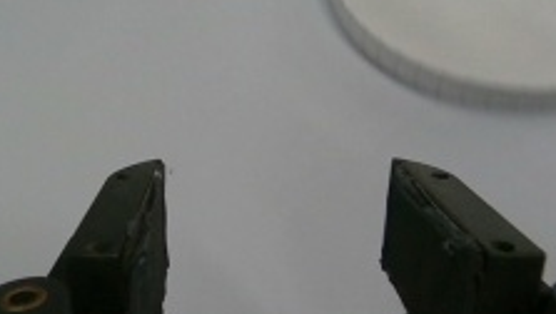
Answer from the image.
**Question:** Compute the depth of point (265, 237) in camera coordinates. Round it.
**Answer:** Close to 21 centimeters.

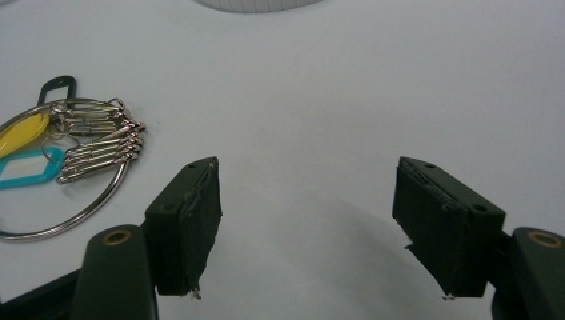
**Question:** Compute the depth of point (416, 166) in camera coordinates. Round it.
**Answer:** Close to 9 centimeters.

